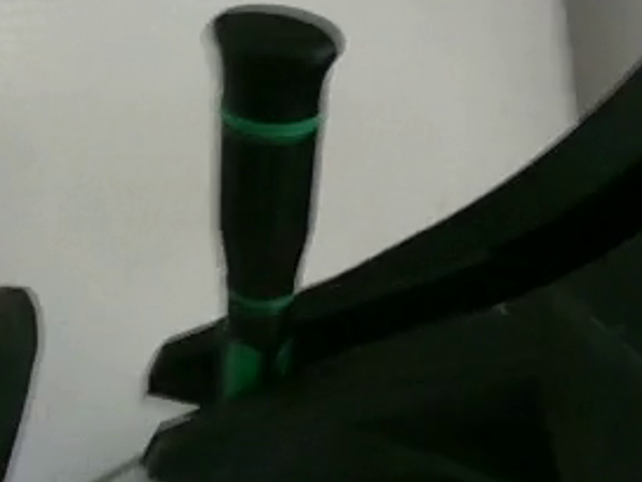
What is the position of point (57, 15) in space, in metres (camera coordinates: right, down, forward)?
(-0.097, -0.083, 0.334)

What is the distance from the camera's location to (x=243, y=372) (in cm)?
16.4

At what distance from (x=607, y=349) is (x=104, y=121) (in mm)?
272

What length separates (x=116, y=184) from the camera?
35.8 cm

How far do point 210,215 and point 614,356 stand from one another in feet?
0.989

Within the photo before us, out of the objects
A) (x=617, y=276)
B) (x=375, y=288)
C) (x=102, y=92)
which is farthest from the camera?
(x=102, y=92)

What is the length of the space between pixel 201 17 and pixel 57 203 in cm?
11.0

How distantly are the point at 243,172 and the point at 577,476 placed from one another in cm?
6.3

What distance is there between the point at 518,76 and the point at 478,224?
1.614ft

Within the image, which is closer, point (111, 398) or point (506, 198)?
point (506, 198)

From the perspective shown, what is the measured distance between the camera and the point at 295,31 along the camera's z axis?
0.392 feet

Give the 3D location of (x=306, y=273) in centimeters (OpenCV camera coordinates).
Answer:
(-0.7, 1.6, 45.4)

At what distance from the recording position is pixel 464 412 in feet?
0.518

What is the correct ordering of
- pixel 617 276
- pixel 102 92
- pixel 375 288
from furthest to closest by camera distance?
pixel 102 92
pixel 375 288
pixel 617 276

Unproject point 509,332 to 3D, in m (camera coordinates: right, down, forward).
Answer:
(0.032, 0.016, 0.158)

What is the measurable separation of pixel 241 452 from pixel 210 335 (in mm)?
23

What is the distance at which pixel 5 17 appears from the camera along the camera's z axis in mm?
316

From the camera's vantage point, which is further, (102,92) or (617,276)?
(102,92)

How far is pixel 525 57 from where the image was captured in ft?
2.144

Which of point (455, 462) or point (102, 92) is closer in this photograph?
point (455, 462)

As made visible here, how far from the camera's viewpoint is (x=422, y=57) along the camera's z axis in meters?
0.538

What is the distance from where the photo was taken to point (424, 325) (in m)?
0.174

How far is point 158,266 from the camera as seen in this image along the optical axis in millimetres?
376
